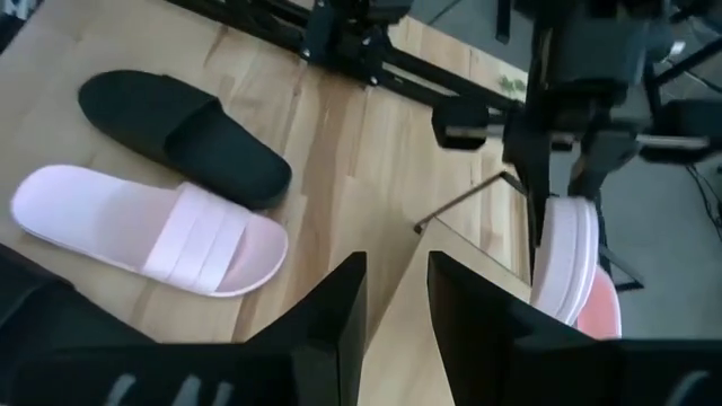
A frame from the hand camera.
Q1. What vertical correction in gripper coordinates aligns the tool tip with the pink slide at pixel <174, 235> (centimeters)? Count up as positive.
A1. -9.1

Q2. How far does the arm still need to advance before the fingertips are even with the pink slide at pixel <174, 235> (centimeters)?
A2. 21.2

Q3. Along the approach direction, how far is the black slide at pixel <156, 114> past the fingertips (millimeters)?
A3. 290

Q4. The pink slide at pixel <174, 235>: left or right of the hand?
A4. left

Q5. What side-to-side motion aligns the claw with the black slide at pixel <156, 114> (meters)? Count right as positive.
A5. -0.230

